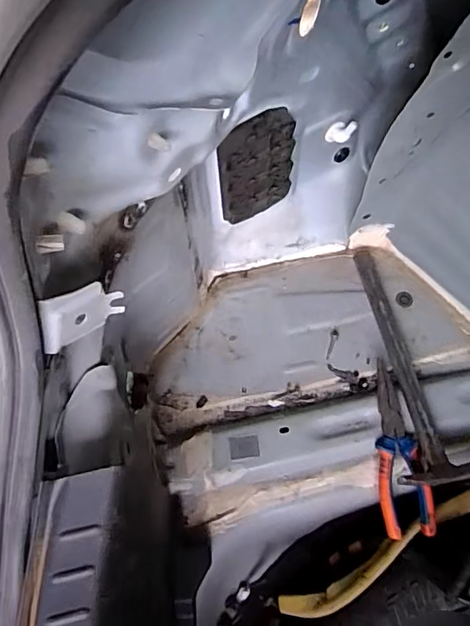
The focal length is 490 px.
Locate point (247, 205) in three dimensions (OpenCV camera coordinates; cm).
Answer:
(1.6, -13.6, 62.3)

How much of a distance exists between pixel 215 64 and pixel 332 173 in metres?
0.453

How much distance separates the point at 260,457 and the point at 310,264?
0.281 meters

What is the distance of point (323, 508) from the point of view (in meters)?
0.609

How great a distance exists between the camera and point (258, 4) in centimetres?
28.5

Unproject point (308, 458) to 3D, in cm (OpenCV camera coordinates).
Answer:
(8.9, 17.6, 59.4)

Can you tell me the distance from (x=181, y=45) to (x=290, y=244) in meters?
0.451

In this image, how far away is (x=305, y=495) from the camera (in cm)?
59.2

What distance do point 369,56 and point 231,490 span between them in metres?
0.525

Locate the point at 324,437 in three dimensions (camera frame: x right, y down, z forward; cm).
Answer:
(10.9, 15.1, 59.9)

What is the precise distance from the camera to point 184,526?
58.3cm

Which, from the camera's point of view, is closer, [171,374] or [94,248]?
[94,248]

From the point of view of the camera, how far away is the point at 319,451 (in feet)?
1.954

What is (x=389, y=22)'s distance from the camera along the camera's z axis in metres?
0.518

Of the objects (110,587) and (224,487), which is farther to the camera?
(224,487)

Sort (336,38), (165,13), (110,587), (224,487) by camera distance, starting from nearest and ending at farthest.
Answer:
(165,13) → (110,587) → (336,38) → (224,487)

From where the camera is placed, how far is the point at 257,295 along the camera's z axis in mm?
692

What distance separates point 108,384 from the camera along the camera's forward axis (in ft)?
1.346

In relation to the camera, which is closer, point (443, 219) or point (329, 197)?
point (443, 219)

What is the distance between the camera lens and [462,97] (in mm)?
466

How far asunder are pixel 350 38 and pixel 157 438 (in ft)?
1.614

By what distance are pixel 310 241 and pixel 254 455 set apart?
0.308 m

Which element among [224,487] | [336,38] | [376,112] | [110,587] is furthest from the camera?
[376,112]
